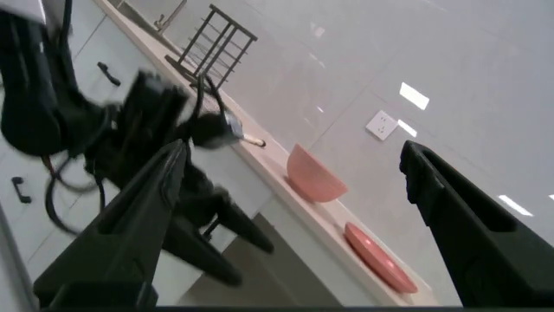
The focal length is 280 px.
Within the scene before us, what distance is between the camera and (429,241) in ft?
2.962

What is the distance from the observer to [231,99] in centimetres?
131.7

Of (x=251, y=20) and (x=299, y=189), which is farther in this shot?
(x=251, y=20)

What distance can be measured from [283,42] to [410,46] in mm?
530

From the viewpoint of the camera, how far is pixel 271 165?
0.587 meters

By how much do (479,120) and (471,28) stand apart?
0.334 m

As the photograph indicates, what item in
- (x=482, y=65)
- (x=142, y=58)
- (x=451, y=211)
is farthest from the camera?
(x=482, y=65)

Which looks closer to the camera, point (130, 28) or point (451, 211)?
point (451, 211)

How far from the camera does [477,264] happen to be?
7.6cm

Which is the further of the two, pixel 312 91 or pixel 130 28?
pixel 312 91

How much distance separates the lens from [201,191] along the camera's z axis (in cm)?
27.6

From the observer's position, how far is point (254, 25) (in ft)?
4.428

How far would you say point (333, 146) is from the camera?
1089 mm

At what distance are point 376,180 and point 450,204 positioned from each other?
3.183 feet

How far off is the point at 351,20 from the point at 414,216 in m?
0.802

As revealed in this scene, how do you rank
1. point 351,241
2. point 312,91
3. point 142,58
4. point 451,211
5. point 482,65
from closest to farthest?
point 451,211 < point 351,241 < point 142,58 < point 482,65 < point 312,91

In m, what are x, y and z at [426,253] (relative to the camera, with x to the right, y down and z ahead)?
(0.498, 0.311, 0.906)

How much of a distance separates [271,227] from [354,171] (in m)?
0.600

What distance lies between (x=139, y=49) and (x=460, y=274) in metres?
0.837

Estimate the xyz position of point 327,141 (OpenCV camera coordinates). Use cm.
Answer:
(21.3, -6.2, 110.2)

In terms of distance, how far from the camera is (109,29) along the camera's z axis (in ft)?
2.743

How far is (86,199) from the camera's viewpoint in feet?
2.378

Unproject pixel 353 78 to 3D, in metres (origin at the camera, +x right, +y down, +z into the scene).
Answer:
(0.317, -0.312, 1.103)
